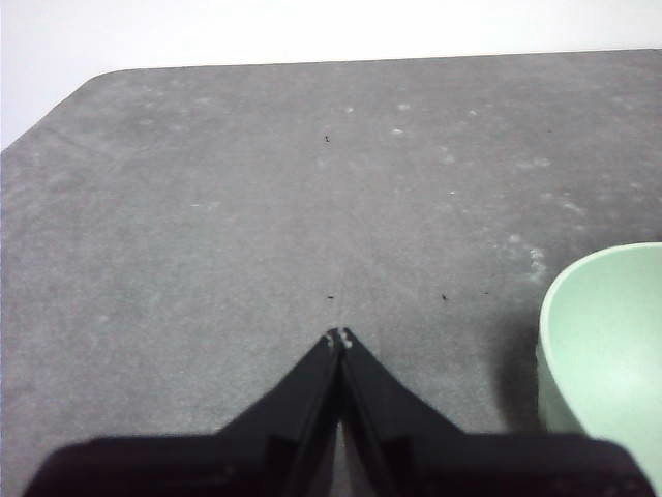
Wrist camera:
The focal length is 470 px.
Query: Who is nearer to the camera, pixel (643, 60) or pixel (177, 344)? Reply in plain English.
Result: Closer: pixel (177, 344)
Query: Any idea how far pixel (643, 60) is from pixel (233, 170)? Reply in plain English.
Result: approx 62.4cm
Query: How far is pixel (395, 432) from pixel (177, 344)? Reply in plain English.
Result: About 23.0cm.
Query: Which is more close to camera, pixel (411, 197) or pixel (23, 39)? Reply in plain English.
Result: Pixel (411, 197).
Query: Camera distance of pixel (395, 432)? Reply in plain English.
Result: Maybe 7.8cm.
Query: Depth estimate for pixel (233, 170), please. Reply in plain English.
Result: I'd estimate 45.5cm.
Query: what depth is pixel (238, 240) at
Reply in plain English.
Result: Looks like 36.2cm.
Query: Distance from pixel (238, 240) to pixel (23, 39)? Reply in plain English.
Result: Somewhere around 60.5cm.
